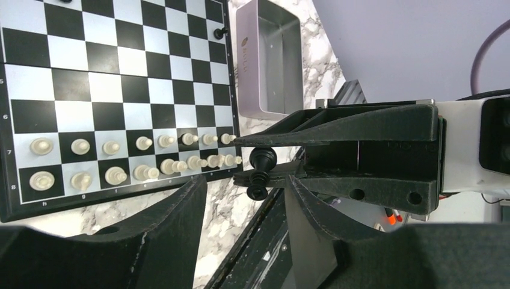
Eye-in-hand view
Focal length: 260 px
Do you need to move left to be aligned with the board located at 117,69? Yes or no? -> yes
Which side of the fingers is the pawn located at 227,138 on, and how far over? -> 36 millimeters left
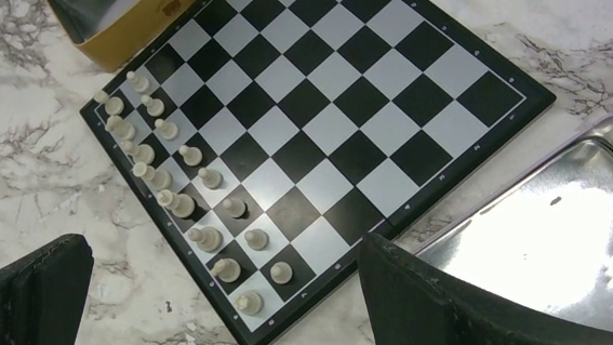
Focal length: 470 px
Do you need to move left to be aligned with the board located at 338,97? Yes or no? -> no
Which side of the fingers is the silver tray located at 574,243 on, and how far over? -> 225 millimeters right
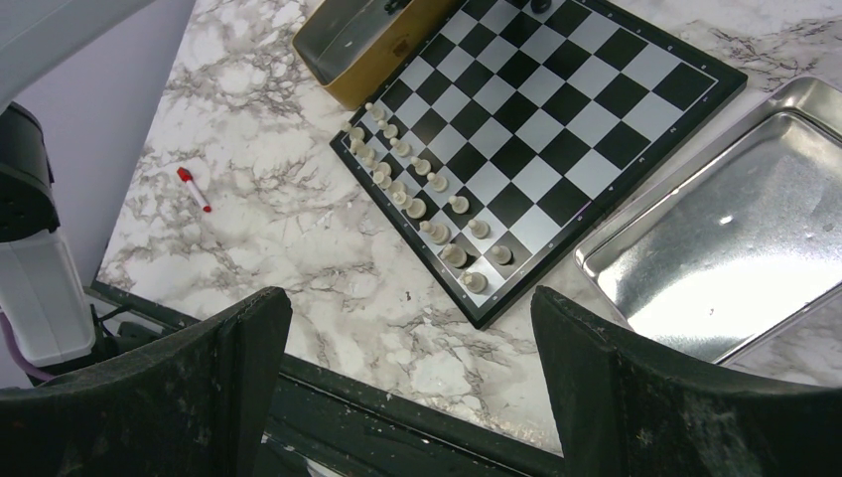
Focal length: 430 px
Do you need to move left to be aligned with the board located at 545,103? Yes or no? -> no
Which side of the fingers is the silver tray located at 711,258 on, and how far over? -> 214 millimeters right
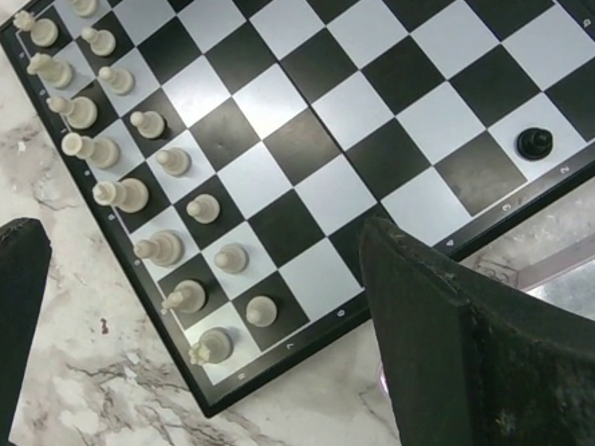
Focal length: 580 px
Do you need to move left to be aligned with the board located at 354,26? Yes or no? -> no
